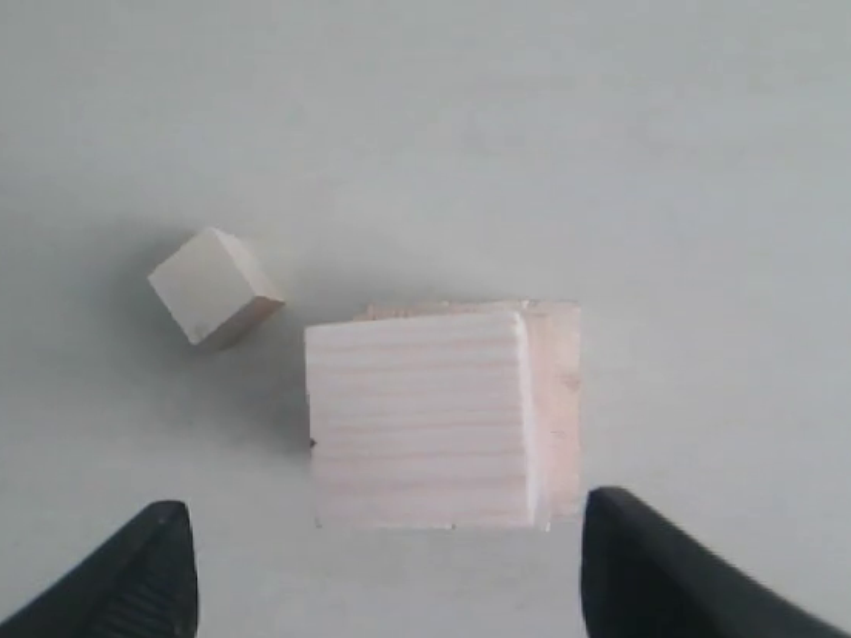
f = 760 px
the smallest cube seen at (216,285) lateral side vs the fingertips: Left.
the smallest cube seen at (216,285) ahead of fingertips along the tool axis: 23.6 centimetres.
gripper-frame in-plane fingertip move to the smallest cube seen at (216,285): 7.2 centimetres to the left, 2.5 centimetres down.
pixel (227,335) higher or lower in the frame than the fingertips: Higher.
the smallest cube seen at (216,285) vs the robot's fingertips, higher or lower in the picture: Higher.
